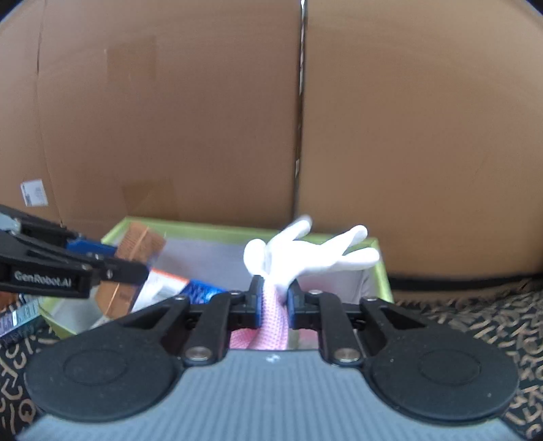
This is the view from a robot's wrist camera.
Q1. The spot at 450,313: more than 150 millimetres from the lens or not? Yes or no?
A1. Yes.

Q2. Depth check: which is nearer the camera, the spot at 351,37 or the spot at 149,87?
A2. spot at 351,37

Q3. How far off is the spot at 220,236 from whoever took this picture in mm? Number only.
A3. 247

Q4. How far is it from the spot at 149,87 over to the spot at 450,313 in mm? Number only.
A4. 428

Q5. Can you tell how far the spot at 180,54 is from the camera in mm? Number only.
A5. 185

